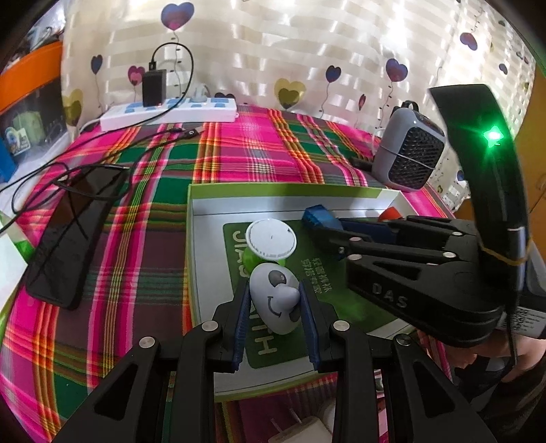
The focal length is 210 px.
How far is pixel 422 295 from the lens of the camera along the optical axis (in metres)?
0.062

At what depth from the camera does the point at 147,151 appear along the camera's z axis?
0.226m

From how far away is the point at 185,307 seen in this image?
126 mm

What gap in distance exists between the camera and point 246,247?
15.8cm

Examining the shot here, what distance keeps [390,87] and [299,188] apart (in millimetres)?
482

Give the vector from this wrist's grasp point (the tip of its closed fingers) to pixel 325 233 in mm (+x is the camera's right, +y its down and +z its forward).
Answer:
(41, -33, 28)

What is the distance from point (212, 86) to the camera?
345 millimetres

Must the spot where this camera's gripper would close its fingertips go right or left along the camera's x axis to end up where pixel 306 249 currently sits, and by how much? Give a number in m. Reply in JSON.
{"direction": "right", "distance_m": 0.030}

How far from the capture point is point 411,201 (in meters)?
0.294

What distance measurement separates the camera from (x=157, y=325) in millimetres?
112

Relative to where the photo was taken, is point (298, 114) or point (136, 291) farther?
point (298, 114)

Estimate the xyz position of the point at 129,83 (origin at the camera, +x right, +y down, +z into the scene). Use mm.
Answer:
(-304, -313, 284)

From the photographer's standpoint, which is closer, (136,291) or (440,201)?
(136,291)

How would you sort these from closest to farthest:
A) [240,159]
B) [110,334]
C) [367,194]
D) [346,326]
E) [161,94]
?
[346,326] < [110,334] < [367,194] < [240,159] < [161,94]

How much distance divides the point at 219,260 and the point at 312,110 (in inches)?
17.22

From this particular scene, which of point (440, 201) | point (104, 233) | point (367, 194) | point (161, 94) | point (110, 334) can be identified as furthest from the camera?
point (440, 201)

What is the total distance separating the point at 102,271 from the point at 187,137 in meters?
0.215

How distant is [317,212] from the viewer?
0.587 feet

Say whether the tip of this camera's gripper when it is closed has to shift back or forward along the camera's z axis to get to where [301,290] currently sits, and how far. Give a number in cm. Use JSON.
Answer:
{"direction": "back", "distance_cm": 2.1}

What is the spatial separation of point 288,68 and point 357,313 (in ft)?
1.471

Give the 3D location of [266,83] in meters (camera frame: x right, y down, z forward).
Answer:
(-0.014, -0.312, 0.365)

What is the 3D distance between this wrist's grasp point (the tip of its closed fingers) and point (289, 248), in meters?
0.026

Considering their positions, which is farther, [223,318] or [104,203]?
[104,203]

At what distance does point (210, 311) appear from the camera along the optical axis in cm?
12.7

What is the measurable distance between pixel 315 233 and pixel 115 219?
179mm

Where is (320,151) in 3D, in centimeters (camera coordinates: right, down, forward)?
(7.8, -13.1, 31.9)

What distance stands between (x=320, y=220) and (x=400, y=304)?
108 mm
